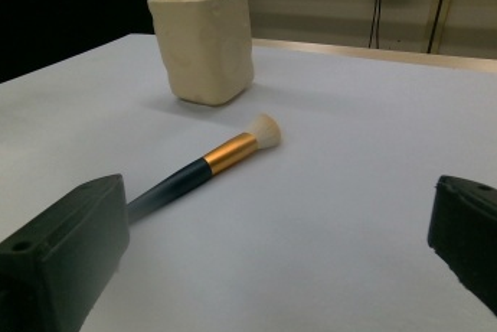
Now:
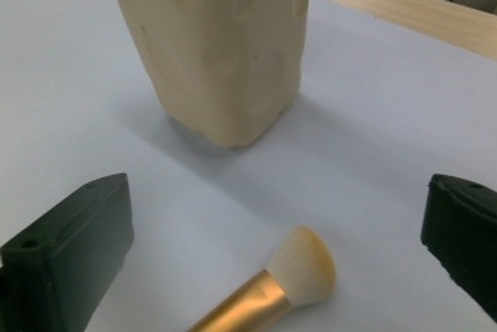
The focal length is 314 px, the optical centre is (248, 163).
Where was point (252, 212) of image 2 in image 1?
[232, 127]
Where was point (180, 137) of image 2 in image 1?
[184, 107]
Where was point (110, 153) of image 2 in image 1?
[139, 118]
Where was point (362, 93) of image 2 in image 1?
[293, 79]
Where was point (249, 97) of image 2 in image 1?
[224, 64]
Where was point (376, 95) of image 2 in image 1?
[301, 79]
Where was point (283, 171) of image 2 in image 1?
[248, 111]
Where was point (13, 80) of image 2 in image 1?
[67, 99]
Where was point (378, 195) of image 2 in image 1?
[304, 112]
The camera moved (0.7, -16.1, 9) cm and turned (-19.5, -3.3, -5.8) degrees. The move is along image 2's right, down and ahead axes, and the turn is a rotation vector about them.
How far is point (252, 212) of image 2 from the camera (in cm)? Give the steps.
Match in image 1: (232, 127)
Lens distortion: small
With the camera's turn undone = (232, 127) rotated by (19.5, 3.3, 5.8) degrees = (259, 9)
Disparity in y = 9 - 212 = -203 px
Pixels from centre = 9 - 163 = -154 px
Depth = (focal length · move down - pixels from centre · move ahead) / disparity = (314 · (-16.1) - (-154) · 9) / (-203) = (-5055.4 - (-1386)) / (-203) = -3669.4 / (-203) = 18.1 cm
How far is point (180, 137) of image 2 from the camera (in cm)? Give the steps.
Match in image 1: (184, 107)
Lens distortion: small
With the camera's turn undone = (184, 107) rotated by (19.5, 3.3, 5.8) degrees = (208, -20)
Disparity in y = -20 - 137 = -157 px
Pixels from centre = -20 - 163 = -183 px
Depth = (focal length · move down - pixels from centre · move ahead) / disparity = (314 · (-16.1) - (-183) · 9) / (-157) = (-5055.4 - (-1647)) / (-157) = -3408.4 / (-157) = 21.7 cm
